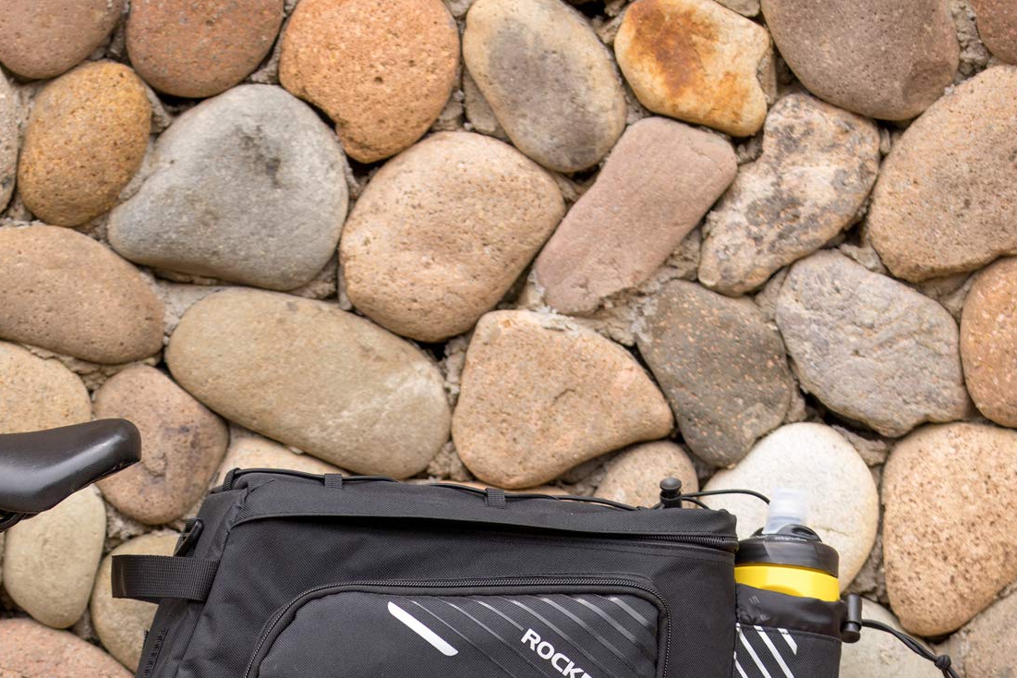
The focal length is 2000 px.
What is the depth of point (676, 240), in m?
1.359
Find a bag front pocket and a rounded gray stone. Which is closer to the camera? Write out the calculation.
Bag front pocket: pixel (466, 668), depth ~ 112.5 cm
Rounded gray stone: pixel (240, 193), depth ~ 133.1 cm
Compare the depths: 112.5 < 133.1
Closer: bag front pocket
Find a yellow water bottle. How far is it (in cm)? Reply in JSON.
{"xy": [782, 575], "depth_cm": 122.1}
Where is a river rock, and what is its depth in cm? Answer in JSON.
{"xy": [324, 366], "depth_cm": 134.2}
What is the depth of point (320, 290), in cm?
136.5
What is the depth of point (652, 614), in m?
1.147
